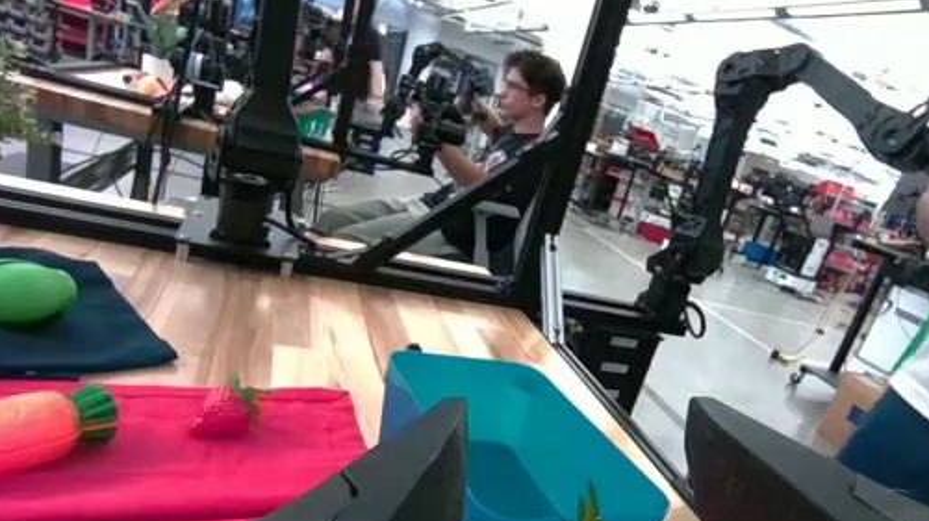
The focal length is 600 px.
Q1. Which is horizontally closer to the right edge of the image, the strawberry located at x=227, y=418 or the carrot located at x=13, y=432?
A1. The strawberry

Q2. If a crop mistakenly cut the carrot out of the photo, which half was kept, left or right?
A2. Right

